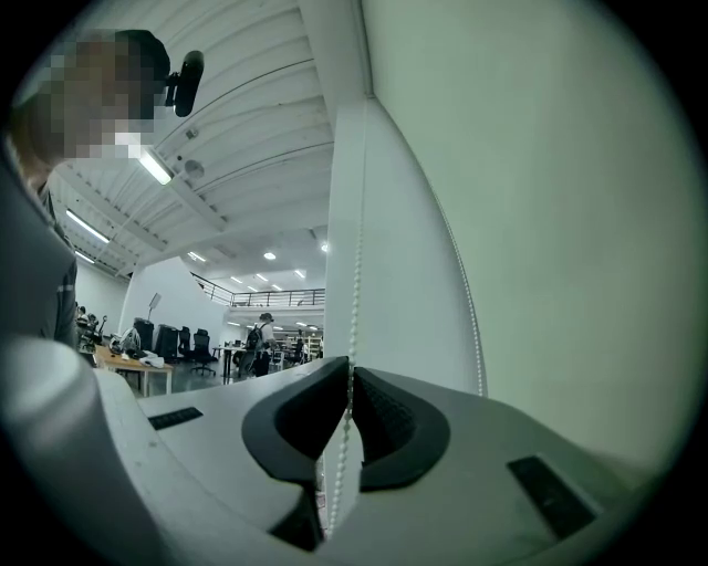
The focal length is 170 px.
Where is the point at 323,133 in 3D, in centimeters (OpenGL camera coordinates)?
(-22.1, 124.0, -111.8)

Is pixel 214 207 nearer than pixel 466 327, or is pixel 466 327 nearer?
pixel 466 327

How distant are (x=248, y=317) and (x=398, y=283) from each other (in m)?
4.609

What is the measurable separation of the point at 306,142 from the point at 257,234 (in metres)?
1.337

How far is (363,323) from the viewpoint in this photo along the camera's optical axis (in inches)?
9.25

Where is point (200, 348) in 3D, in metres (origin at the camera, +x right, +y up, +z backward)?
(-3.537, -1.609, -3.007)

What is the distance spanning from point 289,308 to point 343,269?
384.9cm

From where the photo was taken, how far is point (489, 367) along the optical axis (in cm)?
17.4

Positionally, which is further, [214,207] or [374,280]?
[214,207]

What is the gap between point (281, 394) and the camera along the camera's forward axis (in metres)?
0.064

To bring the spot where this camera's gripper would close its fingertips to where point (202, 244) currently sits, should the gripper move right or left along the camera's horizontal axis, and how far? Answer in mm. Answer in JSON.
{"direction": "left", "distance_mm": 2280}

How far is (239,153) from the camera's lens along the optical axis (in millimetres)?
1159

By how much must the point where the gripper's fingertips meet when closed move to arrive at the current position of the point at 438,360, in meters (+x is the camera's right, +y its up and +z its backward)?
(0.126, -0.054, -0.090)

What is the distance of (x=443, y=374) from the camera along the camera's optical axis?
0.190m

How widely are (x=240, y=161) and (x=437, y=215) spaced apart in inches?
73.73

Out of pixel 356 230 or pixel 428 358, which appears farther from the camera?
pixel 356 230

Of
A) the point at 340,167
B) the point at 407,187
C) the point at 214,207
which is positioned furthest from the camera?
the point at 214,207

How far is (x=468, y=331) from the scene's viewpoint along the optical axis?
7.89 inches

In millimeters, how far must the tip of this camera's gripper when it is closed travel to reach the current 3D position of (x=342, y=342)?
127

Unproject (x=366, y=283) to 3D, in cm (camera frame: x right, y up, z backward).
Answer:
(2.5, -0.4, -25.2)

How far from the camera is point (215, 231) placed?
1.941m

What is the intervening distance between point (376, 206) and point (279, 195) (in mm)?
1844

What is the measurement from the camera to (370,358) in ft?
0.712

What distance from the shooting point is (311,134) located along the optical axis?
43.93 inches

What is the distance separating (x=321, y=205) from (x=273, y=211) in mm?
616

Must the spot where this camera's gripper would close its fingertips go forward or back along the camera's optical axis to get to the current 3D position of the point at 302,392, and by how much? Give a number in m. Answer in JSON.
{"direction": "back", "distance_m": 0.040}

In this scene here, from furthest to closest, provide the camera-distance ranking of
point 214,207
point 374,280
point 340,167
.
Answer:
point 214,207 > point 340,167 > point 374,280
